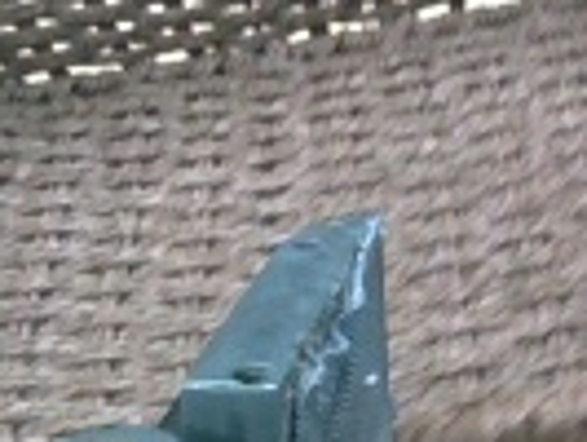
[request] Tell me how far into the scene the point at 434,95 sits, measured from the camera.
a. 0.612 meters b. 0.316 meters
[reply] b.
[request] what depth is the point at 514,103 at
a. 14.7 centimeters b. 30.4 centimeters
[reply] b.
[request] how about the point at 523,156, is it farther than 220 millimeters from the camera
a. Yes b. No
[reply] a.
